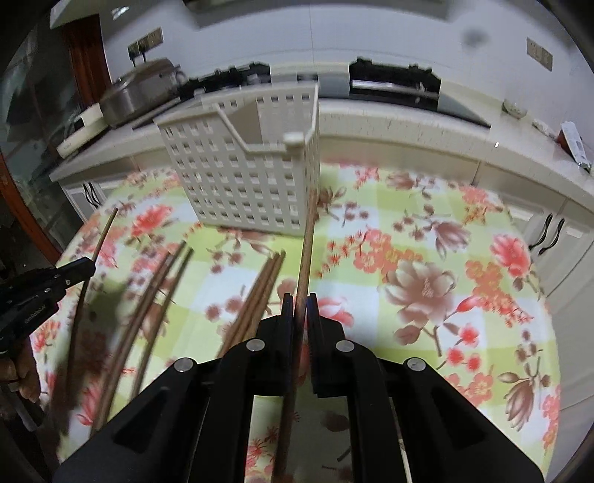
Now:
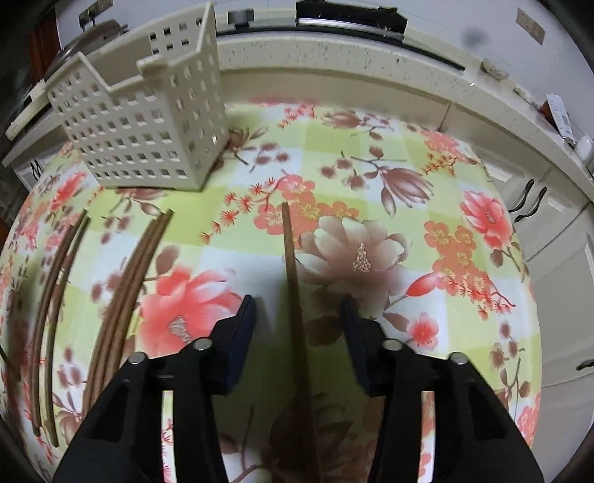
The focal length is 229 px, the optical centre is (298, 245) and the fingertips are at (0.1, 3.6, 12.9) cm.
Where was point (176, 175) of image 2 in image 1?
[290, 225]
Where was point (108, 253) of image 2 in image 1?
[223, 281]
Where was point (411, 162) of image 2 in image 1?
[454, 216]
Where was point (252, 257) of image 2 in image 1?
[355, 288]
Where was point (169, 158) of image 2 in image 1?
[288, 211]
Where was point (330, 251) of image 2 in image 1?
[407, 284]
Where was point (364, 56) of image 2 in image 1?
[418, 130]
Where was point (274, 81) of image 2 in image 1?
[344, 146]
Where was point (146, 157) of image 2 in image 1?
[264, 207]
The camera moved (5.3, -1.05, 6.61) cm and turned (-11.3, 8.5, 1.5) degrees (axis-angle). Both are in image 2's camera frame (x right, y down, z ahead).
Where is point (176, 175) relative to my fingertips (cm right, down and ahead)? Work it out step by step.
Same point in image 1: (290, 225)
Lens distortion: too large to triangulate
Depth by eye ≈ 15.8 cm
Right of the camera ≈ -9.8 cm
Down from the camera ≈ -5.6 cm
From the fingertips = (right, down, depth) − fingertips = (-9.8, -5.6, 15.8) − (0.1, 3.6, 12.9) = (-9.9, -9.2, 2.9) cm
Between the fingers? no
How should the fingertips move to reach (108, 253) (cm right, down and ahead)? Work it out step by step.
Same point in image 1: (223, 281)
Lens distortion: too large to triangulate
Depth by eye ≈ 14.3 cm
Right of the camera ≈ -15.9 cm
Down from the camera ≈ 0.7 cm
From the fingertips = (right, down, depth) − fingertips = (-15.9, 0.7, 14.3) − (0.1, 3.6, 12.9) = (-16.0, -2.9, 1.4) cm
Between the fingers? no
